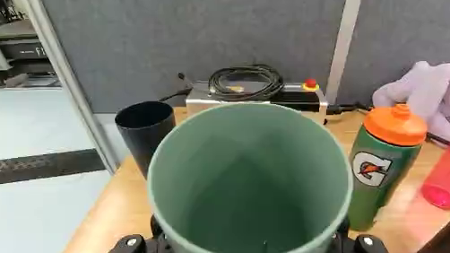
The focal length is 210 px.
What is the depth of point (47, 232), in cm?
106.6
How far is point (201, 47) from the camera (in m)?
0.641
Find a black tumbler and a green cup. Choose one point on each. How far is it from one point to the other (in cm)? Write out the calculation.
Black tumbler: pixel (137, 117), depth ≈ 37.7 cm
Green cup: pixel (250, 184), depth ≈ 14.9 cm
Offset in the image plane ≈ 21.5 cm
Depth offset = 37.7 - 14.9 = 22.8 cm
Straight-line distance = √(offset in the image plane² + depth offset²) = √(21.5² + 22.8²) = 31.3 cm
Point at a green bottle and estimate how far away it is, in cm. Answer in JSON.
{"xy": [392, 133], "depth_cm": 25.3}
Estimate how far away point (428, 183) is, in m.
0.411
